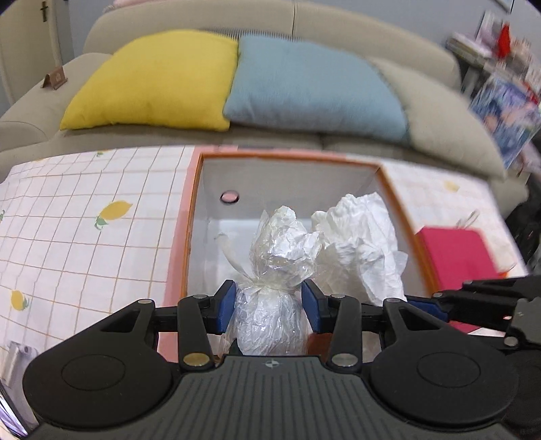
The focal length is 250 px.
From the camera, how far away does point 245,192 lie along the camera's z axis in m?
0.303

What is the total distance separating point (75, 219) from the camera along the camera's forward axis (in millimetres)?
310

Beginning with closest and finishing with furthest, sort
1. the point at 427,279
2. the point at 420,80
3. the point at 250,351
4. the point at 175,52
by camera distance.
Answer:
the point at 250,351
the point at 427,279
the point at 175,52
the point at 420,80

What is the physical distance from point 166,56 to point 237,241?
490 mm

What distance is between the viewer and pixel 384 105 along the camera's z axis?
1.597ft

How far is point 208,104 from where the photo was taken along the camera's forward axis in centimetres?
42.9

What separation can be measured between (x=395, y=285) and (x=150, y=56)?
66.0 centimetres

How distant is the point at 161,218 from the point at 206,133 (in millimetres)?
220

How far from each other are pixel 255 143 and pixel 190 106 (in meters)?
0.148

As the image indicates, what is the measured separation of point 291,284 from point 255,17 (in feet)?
3.670

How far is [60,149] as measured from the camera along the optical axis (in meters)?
0.426

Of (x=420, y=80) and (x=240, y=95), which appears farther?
(x=420, y=80)

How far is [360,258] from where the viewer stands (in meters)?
0.139

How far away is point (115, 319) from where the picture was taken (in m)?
0.074

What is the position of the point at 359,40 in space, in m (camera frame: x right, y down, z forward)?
(0.394, -0.831, 0.855)

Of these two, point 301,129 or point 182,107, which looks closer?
point 182,107

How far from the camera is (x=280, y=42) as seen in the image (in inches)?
21.86

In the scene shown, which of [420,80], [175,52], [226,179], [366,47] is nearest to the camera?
[226,179]

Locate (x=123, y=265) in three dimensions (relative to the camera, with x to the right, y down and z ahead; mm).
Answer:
(-192, 51, 283)

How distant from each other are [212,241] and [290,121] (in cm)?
29.2

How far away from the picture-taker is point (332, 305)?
0.105m

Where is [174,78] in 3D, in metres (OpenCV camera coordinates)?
(-0.200, -0.303, 0.426)

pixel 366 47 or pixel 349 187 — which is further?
pixel 366 47
